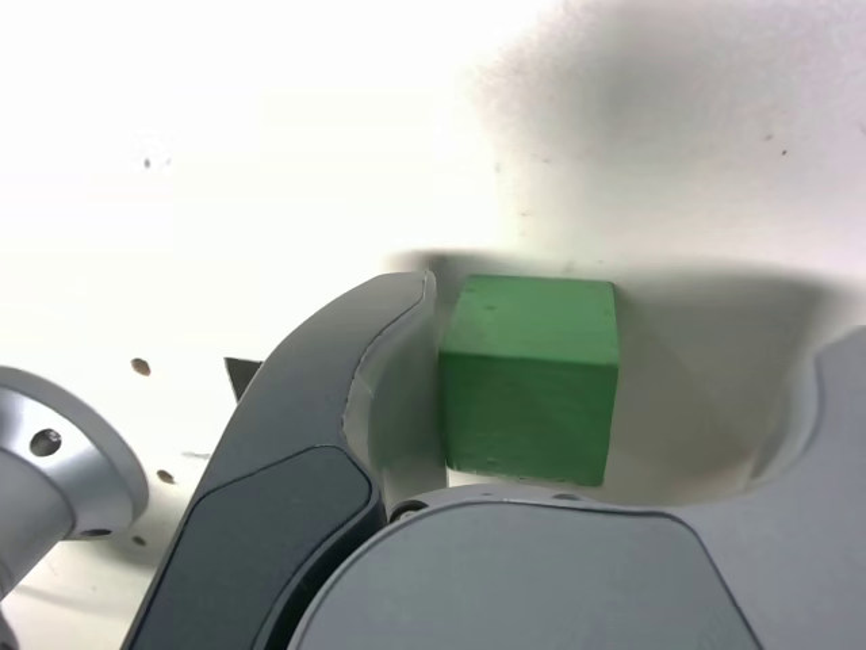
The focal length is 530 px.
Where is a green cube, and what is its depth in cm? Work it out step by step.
Pixel: (528, 378)
Endpoints: (439, 374), (616, 384)
Size in the image = √((616 − 439)² + (384 − 374)²) = 177 px
Real size ≈ 3.9 cm
Depth = focal length × real size / size in the image = 530 × 3.9 / 177 = 11.7 cm
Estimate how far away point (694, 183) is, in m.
0.126
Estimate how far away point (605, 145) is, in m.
0.127
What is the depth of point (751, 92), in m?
0.114
